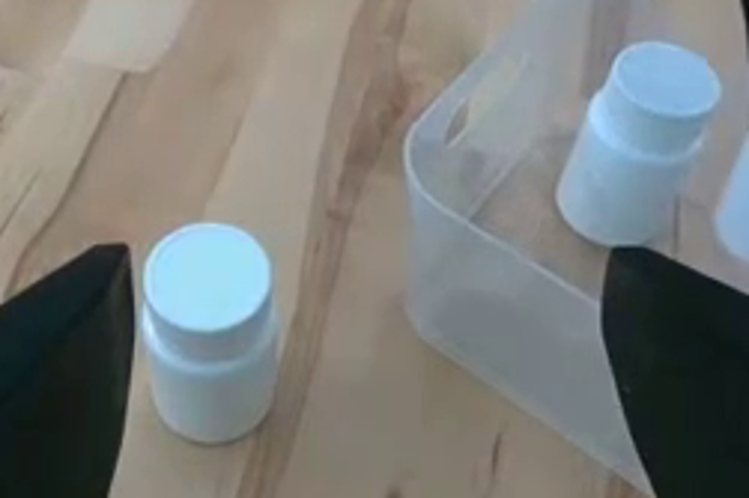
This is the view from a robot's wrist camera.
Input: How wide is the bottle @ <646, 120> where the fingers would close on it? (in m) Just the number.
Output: 0.039
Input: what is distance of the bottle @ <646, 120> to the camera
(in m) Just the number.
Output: 0.325
